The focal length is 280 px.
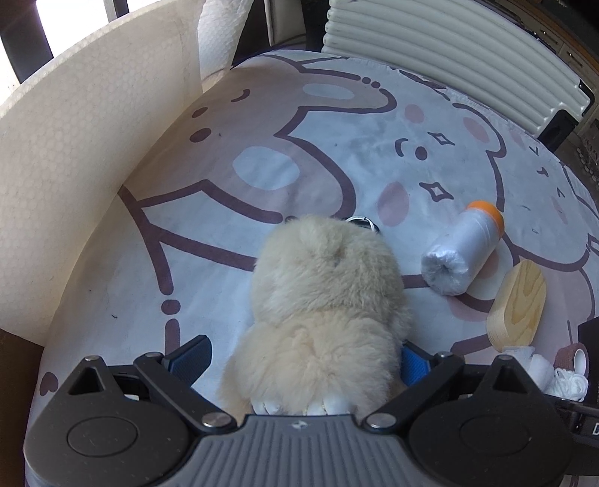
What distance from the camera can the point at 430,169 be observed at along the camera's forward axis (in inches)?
10.03

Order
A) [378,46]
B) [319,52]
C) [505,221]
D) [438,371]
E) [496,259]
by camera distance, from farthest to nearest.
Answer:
[319,52]
[378,46]
[505,221]
[496,259]
[438,371]

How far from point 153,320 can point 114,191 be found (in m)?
0.15

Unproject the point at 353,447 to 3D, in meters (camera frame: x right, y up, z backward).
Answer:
(0.012, -0.038, -0.052)

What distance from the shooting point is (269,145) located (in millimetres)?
252

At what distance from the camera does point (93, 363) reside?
0.08 meters

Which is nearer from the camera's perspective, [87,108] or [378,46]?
[87,108]

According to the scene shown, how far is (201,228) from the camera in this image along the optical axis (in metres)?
0.21

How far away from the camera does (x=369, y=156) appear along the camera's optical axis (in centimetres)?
25.2

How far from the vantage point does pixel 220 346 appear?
0.581 ft

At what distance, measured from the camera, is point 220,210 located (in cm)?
22.1

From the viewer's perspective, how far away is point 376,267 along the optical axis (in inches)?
5.02

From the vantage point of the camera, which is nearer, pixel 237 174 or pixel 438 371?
pixel 438 371

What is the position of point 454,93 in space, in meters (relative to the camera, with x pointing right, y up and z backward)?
(0.245, 0.284, -0.320)

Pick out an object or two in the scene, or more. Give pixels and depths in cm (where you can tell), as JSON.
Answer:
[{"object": "beige plush keychain toy", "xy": [322, 307]}, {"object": "cream foam wall", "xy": [75, 169], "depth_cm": 16.7}, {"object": "bear-print cloth", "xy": [300, 150], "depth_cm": 25.0}, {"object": "ribbed white case", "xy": [449, 56], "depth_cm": 28.4}]

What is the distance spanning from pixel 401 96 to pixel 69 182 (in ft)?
1.32

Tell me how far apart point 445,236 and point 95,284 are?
0.28 meters

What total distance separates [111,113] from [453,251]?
11.97 inches
